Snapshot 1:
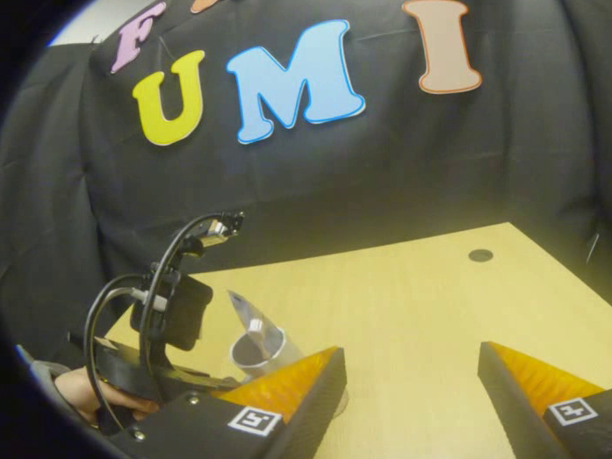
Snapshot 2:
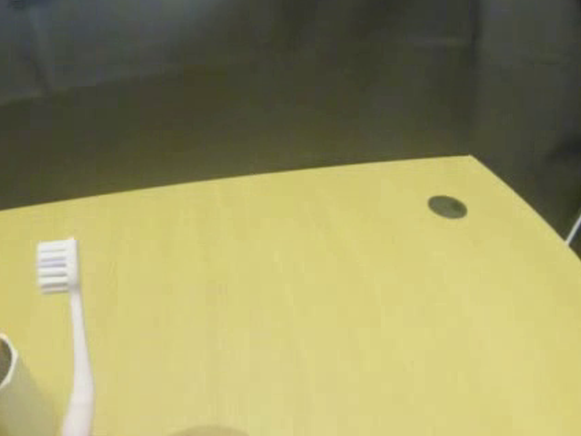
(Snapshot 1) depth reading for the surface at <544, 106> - 43 cm
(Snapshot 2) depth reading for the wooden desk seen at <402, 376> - 35 cm
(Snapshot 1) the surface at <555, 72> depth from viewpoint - 38 cm
